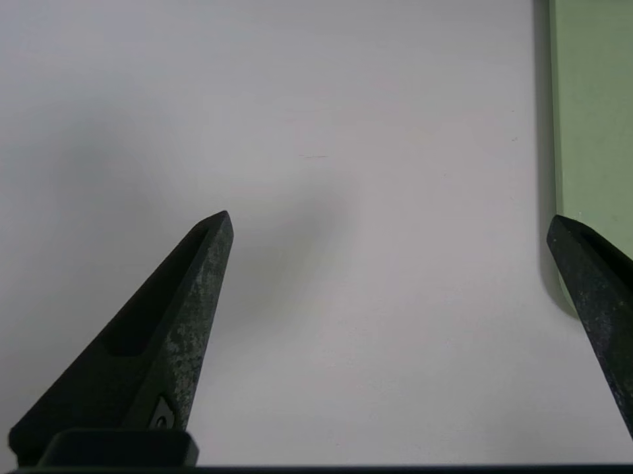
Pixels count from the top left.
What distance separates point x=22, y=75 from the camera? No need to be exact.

27 cm

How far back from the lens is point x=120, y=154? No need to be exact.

26 cm

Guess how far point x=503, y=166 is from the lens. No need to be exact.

26 cm

